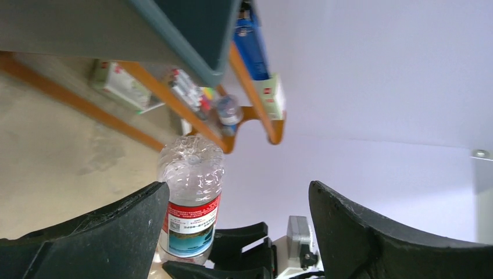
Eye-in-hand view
Prompt: How is the bottle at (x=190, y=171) positioned relative to the gripper's fingertips? Answer with x, y, z in inches, where the camera axes are x right, y down, z forward.
Response: (-1.8, 0.1, 2.9)

